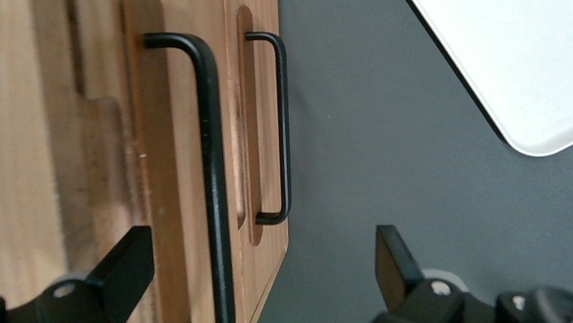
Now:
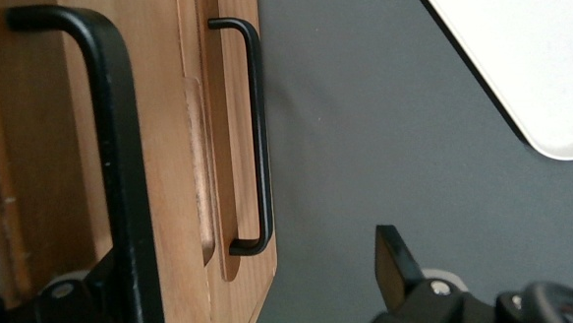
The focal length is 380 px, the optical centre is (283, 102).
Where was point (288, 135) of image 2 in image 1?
[301, 130]
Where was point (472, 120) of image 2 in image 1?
[459, 121]
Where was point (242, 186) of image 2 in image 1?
[265, 169]
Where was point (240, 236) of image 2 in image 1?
[263, 210]
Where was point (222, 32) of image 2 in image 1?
[255, 43]
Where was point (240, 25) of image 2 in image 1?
[270, 37]
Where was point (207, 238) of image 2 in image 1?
[239, 209]
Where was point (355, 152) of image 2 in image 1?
[359, 146]
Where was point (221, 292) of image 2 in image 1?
[248, 253]
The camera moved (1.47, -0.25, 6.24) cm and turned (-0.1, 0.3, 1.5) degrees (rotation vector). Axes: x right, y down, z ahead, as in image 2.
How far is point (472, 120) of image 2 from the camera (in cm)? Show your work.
In image 1: (459, 121)
Lens distortion: small
With the camera's turn undone = (459, 121) rotated by (0.1, -0.3, -1.5) degrees = (457, 116)
Parallax in x = 457 - 472 = -15 px
Pixels from centre = 457 - 283 = 174 px
Depth = (focal length * move right - pixels from centre * move ahead) / parallax = (380 * 1.47 - 174 * 6.24) / (-15) = (558.6 - 1085.76) / (-15) = -527.16 / (-15) = 35.1 cm
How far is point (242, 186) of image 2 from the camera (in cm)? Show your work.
In image 1: (265, 169)
Lens distortion: small
With the camera's turn undone = (265, 169) rotated by (0.1, -0.3, -1.5) degrees = (265, 169)
Parallax in x = 265 - 242 = 23 px
Pixels from centre = 265 - 283 = -18 px
Depth = (focal length * move right - pixels from centre * move ahead) / parallax = (380 * 1.47 - (-18) * 6.24) / 23 = (558.6 - (-112.32)) / 23 = 670.92 / 23 = 29.2 cm
